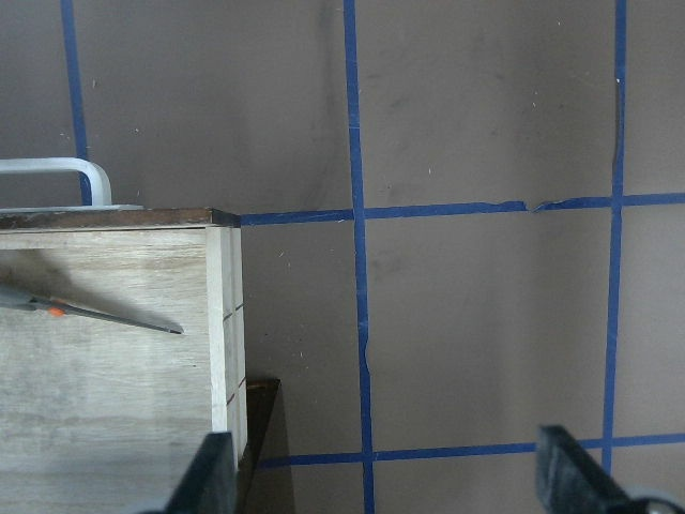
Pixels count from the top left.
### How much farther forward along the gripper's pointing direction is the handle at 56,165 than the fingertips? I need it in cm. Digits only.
14.7

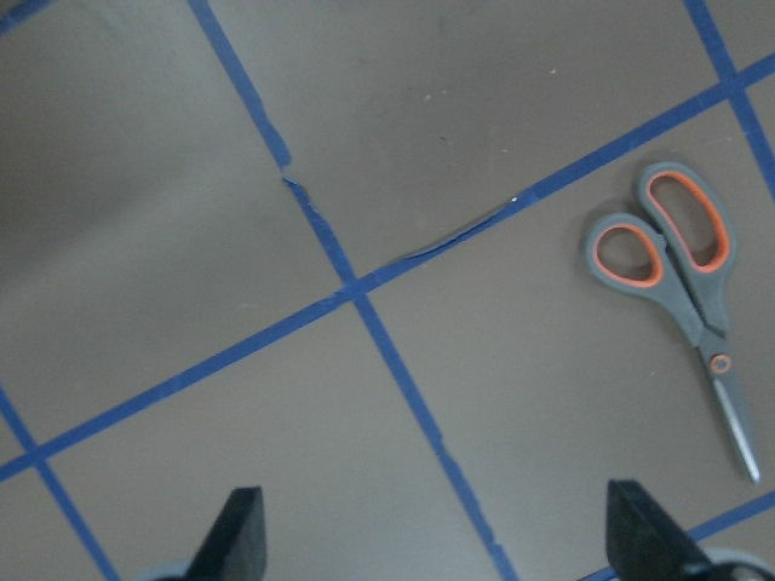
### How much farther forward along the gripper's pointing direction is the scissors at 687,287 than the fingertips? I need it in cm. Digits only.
17.5

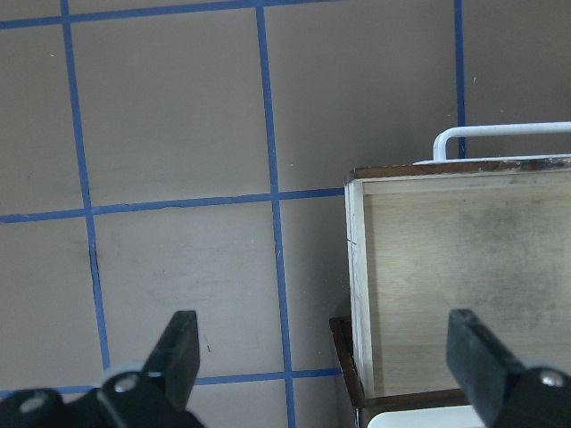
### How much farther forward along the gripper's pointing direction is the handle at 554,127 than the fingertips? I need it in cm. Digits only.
24.0

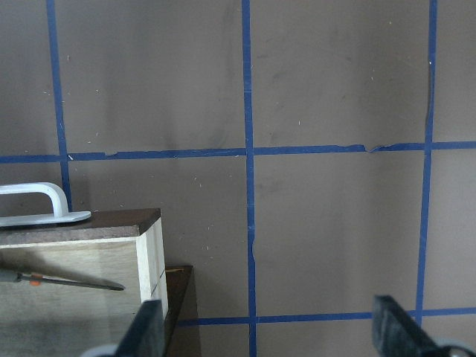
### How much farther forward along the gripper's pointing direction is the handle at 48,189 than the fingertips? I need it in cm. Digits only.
18.2

